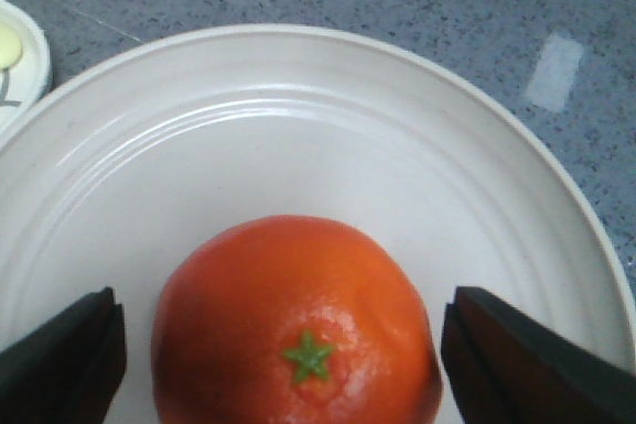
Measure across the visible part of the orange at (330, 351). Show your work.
Actual span ≈ 6.2 cm
Edges: (152, 351), (433, 351)
Span in the image = 433 - 152 = 281 px
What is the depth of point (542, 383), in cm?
7.9
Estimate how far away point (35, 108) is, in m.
0.164
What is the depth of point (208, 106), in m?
0.180
